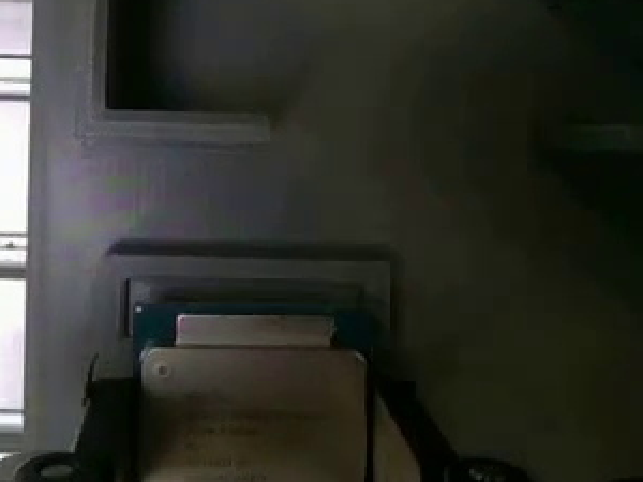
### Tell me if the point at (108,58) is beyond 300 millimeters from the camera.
no

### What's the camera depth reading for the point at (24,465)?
That's 116 millimeters.

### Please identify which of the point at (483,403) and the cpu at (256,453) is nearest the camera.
Looks like the cpu at (256,453).

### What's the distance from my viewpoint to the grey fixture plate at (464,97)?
185 millimeters.

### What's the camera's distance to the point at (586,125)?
174 millimeters or so.

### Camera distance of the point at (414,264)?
Its depth is about 188 millimeters.

